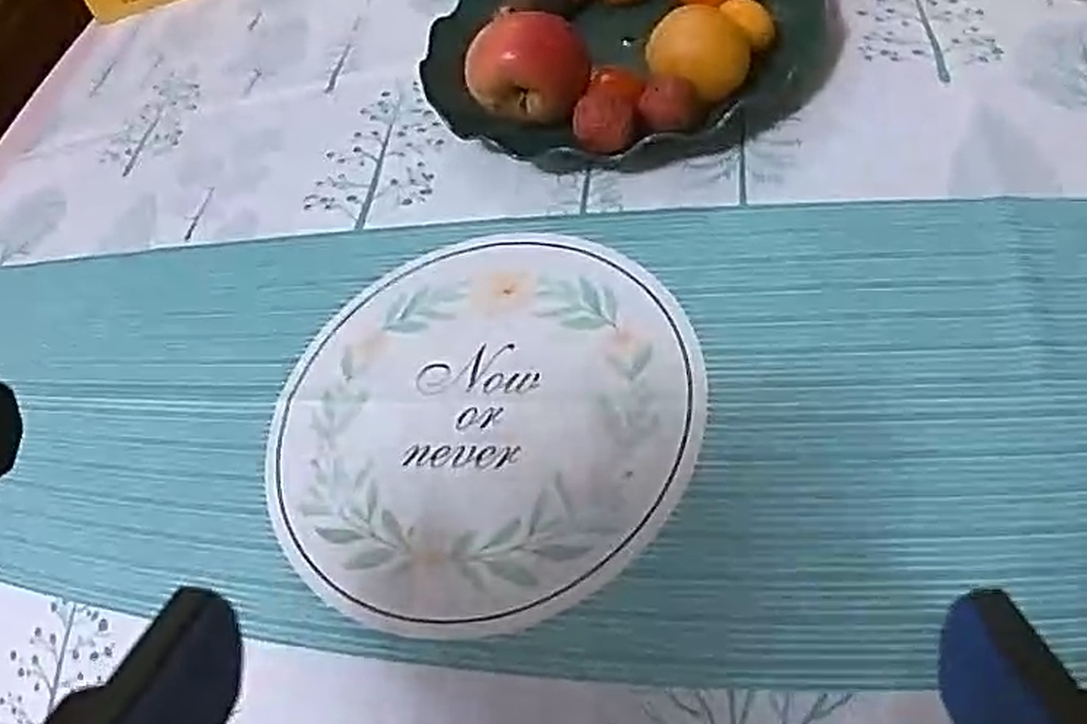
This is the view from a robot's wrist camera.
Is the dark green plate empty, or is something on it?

The plate has several pieces of fruit on it.

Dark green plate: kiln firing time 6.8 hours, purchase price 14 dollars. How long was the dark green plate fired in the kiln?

It was fired for 6.8 hours.

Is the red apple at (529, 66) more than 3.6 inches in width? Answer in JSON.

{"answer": false}

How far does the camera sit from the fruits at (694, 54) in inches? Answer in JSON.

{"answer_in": 17.1}

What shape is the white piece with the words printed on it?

Round, slightly oval

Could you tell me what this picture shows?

A table with a tree-patterned cloth, a blue-green striped strip bearing a decorated label with writing, and a dark green plate of fruit, with dark gripper tips at the edges.

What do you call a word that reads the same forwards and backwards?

A palindrome

